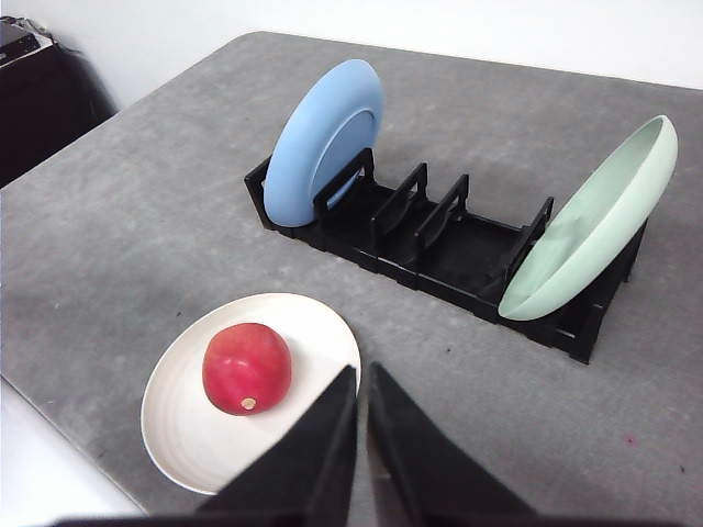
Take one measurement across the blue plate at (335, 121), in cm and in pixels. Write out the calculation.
True span: about 18.5 cm
Edges: (266, 211), (376, 73)
Span in pixels = sqrt((376 - 266)^2 + (211 - 73)^2) = 176 px
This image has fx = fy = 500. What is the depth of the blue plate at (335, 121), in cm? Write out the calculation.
Depth = focal length * true span / span in pixels = 500 * 18.5 / 176 = 52.6 cm
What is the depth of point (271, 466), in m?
0.08
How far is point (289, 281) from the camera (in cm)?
56.2
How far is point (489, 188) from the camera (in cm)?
61.6
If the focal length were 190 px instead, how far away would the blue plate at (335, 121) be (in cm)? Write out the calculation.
Depth = focal length * true span / span in pixels = 190 * 18.5 / 176 = 20.0 cm
